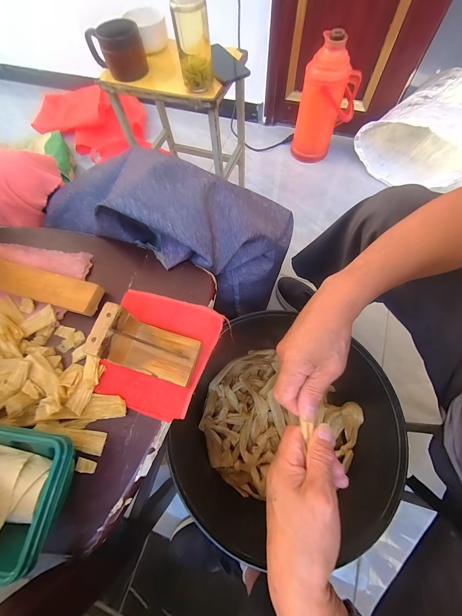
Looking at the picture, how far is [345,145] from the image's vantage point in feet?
3.616

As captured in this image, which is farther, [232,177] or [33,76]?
[33,76]

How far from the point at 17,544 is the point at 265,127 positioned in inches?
58.51

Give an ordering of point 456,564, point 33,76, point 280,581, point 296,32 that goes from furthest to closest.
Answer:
point 33,76
point 296,32
point 456,564
point 280,581

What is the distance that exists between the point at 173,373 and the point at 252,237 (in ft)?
0.831

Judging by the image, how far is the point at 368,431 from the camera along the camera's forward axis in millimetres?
428

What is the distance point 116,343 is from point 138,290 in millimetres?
105

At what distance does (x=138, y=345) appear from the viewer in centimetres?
32.5

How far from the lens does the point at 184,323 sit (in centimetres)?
34.8

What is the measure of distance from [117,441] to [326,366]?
264mm

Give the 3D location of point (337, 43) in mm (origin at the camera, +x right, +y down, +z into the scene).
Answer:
(333, -822, 765)

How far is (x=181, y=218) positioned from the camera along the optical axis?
34.9cm

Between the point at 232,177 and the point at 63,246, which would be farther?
the point at 232,177

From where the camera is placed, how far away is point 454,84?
973mm

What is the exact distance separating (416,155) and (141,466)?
1.467 m

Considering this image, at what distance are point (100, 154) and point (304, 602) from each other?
4.683 ft

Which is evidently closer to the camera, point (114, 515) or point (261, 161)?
point (114, 515)

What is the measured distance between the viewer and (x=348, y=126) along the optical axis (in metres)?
1.096

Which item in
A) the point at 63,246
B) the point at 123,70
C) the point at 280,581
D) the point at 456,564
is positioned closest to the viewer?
the point at 280,581

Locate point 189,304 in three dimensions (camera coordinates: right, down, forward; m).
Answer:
(-0.060, -0.005, 0.357)

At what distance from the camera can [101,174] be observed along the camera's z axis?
1.709 ft

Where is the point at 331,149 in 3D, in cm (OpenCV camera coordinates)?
(44.5, -70.7, 109.4)

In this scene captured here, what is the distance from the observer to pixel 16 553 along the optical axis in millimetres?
232
